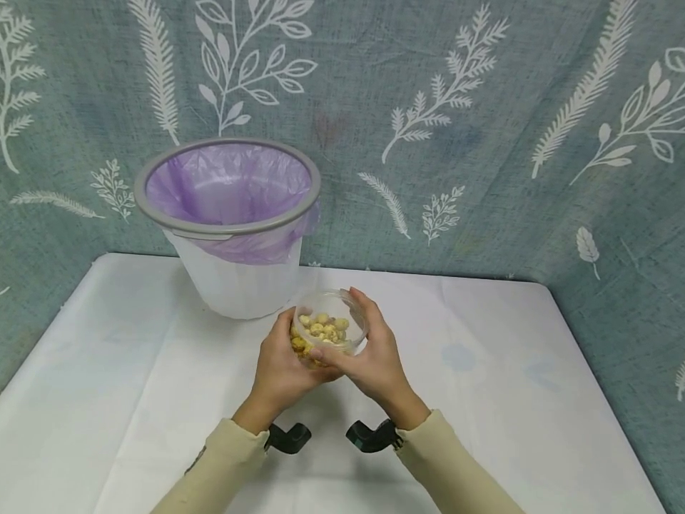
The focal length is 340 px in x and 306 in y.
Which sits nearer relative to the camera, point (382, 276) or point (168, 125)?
point (168, 125)

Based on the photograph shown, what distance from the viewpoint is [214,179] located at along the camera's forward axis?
1.815ft

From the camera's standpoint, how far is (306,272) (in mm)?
760

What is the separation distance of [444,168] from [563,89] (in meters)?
0.200

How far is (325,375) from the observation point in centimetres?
44.7

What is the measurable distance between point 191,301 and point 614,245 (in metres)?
0.794

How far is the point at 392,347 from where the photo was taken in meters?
0.428

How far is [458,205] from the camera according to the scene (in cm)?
67.9

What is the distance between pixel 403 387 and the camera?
0.412 meters

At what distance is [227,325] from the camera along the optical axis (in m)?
0.636

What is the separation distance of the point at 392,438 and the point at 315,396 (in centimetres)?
18.1

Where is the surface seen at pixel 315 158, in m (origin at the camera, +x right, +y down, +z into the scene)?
(-0.049, -0.199, 0.624)

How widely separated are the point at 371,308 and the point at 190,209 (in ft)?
1.158

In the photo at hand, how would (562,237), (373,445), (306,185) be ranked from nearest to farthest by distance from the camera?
(373,445), (306,185), (562,237)

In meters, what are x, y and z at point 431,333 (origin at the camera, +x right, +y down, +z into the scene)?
(0.174, 0.166, 0.693)

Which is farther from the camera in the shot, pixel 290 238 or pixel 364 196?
pixel 364 196

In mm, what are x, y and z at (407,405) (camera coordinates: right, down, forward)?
(73, 187, 398)

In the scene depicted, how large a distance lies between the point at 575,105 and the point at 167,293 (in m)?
0.798

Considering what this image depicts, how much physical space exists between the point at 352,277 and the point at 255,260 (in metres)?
0.354

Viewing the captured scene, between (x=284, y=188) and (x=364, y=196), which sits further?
(x=364, y=196)

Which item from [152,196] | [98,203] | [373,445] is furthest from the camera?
[98,203]

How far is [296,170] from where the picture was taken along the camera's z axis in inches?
21.74

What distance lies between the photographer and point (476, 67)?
515 mm
